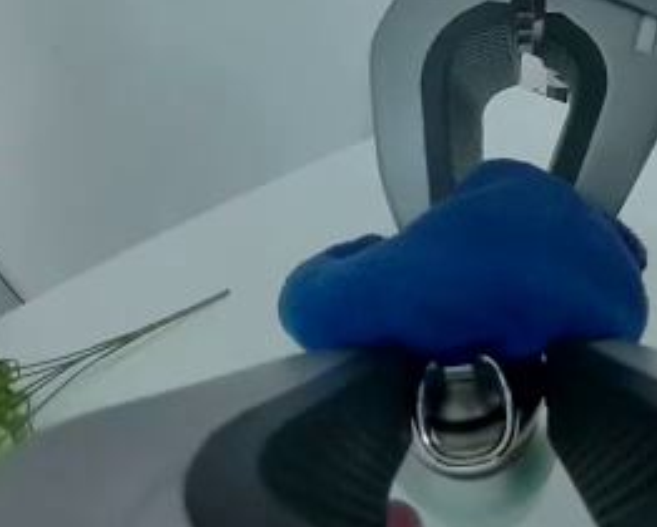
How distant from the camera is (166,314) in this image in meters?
0.366

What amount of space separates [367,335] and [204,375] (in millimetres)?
231

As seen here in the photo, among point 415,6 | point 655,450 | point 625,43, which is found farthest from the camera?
point 415,6

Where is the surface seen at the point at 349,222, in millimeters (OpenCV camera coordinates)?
(20, -41, 388)

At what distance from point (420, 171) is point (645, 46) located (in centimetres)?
8.8

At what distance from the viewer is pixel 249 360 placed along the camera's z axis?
0.307m

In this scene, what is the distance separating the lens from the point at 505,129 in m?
0.424

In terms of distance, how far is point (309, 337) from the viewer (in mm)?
122

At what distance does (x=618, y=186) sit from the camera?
0.094 metres

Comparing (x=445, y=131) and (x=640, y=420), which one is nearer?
(x=640, y=420)

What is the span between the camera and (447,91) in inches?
4.58

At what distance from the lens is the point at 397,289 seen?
10.5 centimetres

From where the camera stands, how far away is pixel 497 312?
81 mm

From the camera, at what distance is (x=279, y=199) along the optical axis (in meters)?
0.447

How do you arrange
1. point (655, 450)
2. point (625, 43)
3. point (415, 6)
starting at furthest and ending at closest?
point (415, 6)
point (625, 43)
point (655, 450)

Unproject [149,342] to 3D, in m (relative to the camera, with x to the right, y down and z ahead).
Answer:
(-0.153, 0.071, 0.347)

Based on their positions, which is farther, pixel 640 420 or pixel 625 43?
pixel 625 43

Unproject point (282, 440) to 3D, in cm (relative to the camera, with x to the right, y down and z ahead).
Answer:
(-0.7, 2.2, 5.1)

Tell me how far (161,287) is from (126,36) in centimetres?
60.2

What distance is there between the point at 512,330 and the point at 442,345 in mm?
17

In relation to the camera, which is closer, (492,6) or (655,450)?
(655,450)

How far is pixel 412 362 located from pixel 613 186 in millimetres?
82

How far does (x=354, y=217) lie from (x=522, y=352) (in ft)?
1.035
